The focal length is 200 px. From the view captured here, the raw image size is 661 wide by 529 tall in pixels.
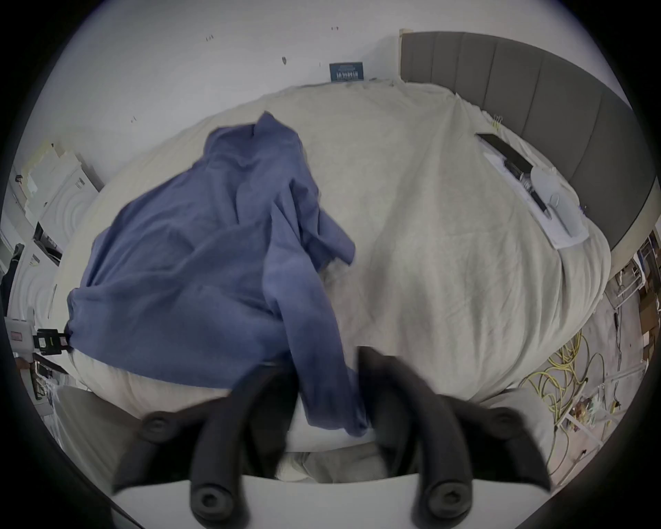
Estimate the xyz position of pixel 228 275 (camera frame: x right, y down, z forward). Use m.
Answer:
(-0.129, 0.013, 0.225)

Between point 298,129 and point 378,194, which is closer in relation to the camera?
point 378,194

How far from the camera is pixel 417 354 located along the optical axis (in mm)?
145

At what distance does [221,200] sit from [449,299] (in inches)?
13.22

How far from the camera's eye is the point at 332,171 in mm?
260

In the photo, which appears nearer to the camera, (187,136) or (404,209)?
(404,209)

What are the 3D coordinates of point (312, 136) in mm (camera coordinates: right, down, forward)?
(-34, -244, 319)

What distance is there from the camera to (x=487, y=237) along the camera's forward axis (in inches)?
7.32

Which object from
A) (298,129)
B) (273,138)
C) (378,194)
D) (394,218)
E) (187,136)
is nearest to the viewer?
(394,218)

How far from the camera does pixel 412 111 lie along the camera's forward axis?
359mm

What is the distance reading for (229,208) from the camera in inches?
10.37

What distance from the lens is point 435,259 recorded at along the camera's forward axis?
180 mm

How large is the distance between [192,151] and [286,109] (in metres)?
0.300

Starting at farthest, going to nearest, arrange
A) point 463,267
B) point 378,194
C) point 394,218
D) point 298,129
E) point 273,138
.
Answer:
point 298,129, point 273,138, point 378,194, point 394,218, point 463,267

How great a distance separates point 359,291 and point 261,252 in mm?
131

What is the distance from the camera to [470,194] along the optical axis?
0.718 ft

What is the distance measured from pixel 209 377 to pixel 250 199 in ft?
0.789

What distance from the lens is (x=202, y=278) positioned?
225 mm

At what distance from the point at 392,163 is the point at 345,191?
96 mm

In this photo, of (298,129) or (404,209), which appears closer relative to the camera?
(404,209)

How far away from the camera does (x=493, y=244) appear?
0.180 meters

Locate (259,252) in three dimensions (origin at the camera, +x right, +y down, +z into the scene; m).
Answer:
(-0.089, -0.016, 0.232)

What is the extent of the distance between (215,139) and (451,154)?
0.468 metres
